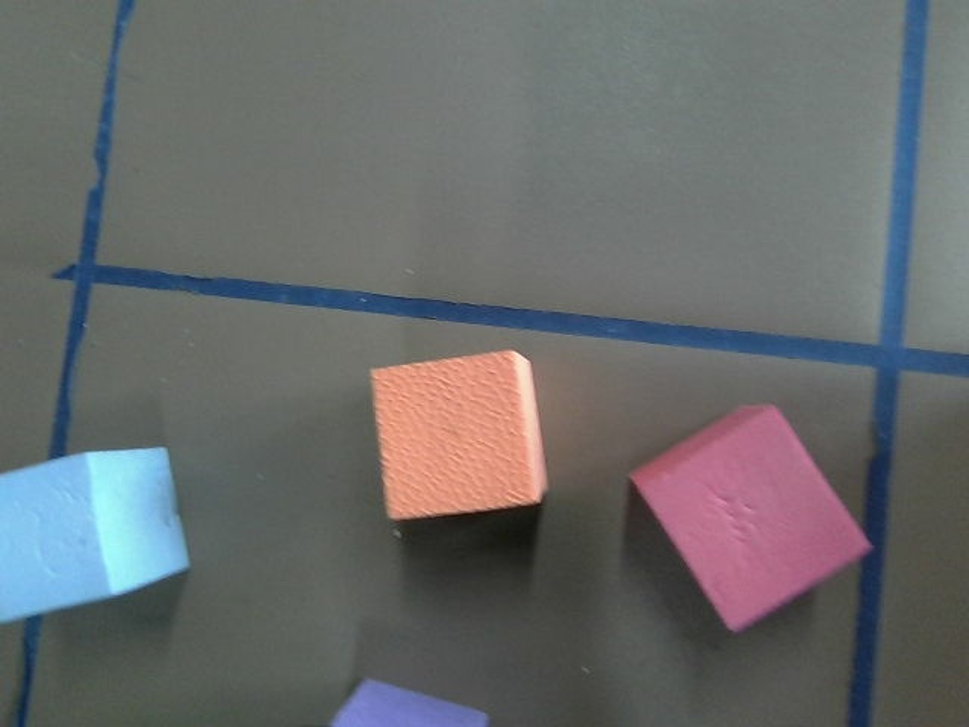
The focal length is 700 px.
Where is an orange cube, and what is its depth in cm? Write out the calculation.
Position in the image: (459, 435)
Edge pixels: (448, 360), (468, 510)
Apparent size = sqrt((468 - 448)^2 + (510 - 360)^2) = 151 px
Real size ≈ 5.9 cm
Distance from the camera = focal length * real size / apparent size = 700 * 5.9 / 151 = 27.4 cm
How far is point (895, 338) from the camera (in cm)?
30.6
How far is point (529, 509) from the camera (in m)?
0.32
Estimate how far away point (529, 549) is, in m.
0.32
